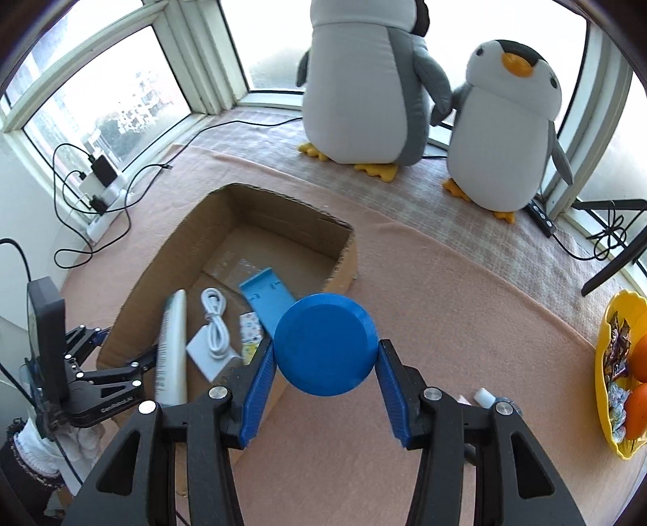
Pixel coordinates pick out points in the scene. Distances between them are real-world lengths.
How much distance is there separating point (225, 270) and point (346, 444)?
0.689ft

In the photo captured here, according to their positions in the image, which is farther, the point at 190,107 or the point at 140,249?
the point at 190,107

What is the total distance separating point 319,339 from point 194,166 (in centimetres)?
43.2

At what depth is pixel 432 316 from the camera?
0.698 ft

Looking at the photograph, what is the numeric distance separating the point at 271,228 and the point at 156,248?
0.621ft

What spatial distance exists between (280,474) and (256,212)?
0.265 metres

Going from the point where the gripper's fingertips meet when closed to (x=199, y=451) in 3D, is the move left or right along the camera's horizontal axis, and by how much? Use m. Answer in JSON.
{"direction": "left", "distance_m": 0.034}

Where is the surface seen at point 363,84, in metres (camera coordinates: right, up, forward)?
(0.042, 0.210, 0.205)

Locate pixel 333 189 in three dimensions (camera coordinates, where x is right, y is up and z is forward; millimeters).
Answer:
(10, 113, 298)

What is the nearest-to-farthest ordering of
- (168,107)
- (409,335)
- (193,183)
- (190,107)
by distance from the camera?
1. (409,335)
2. (193,183)
3. (168,107)
4. (190,107)

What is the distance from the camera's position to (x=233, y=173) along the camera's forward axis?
0.343 m

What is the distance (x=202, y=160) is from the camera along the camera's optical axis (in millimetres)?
383

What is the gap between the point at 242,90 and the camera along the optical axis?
0.452 metres

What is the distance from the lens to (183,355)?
0.635 feet

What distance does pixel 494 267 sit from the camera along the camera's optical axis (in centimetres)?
22.5

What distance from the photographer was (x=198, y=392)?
7.97 inches

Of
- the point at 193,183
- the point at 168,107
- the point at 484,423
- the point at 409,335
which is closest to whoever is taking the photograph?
the point at 484,423

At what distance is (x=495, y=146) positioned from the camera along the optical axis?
0.600ft

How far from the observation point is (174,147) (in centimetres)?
43.1

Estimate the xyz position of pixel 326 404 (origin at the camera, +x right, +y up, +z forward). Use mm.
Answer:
(2, -105, 193)

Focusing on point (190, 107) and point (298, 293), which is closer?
point (298, 293)

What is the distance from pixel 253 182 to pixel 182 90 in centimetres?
42.1

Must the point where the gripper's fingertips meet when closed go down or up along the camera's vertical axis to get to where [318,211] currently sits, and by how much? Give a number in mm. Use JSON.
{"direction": "up", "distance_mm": 93}

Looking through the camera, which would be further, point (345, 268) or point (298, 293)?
point (298, 293)

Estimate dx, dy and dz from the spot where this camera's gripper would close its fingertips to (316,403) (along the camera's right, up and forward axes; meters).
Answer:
(-0.008, -0.067, 0.065)

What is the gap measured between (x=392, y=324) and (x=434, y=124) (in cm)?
23.4

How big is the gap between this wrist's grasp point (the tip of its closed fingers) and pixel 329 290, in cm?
5.5
